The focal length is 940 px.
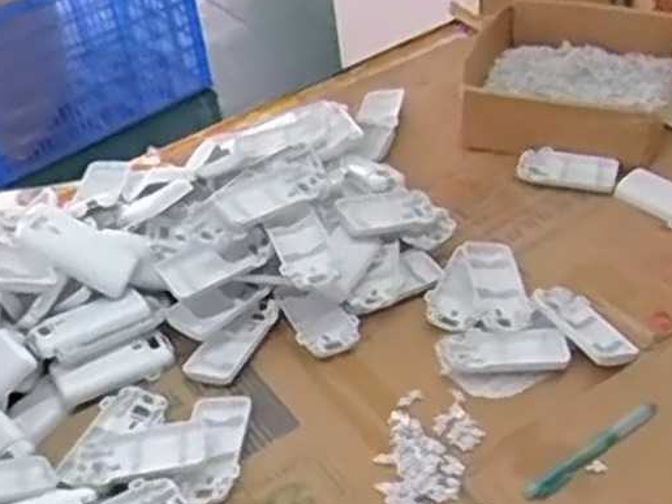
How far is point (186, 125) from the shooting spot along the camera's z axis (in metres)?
2.22

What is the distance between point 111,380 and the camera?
0.75 m

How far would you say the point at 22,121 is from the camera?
203.2 centimetres

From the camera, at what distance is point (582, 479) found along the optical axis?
2.100ft

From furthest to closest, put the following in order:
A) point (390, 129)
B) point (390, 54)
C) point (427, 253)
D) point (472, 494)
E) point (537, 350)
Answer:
1. point (390, 54)
2. point (390, 129)
3. point (427, 253)
4. point (537, 350)
5. point (472, 494)

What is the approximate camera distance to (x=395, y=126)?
0.94 metres

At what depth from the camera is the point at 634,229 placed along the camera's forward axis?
0.81 meters

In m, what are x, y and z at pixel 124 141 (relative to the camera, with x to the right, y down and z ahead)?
(-0.487, -0.254, 2.254)

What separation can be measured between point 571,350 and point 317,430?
0.671 feet

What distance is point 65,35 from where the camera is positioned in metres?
2.02

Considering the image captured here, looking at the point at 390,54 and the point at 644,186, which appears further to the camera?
the point at 390,54

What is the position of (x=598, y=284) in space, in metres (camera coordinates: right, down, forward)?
(0.224, 0.027, 0.788)

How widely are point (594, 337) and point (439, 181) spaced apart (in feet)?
0.91

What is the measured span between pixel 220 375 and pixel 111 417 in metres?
0.09

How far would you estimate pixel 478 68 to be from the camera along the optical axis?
1.04 meters

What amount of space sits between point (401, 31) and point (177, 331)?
3.028ft

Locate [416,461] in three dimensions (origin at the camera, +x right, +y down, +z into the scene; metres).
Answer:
(0.057, 0.151, 0.666)

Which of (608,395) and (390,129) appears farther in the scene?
(390,129)

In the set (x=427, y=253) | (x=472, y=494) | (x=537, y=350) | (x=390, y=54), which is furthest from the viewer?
(x=390, y=54)

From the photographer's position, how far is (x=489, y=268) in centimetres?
78.0

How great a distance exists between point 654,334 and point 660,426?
0.09 m

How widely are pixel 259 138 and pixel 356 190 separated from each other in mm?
137
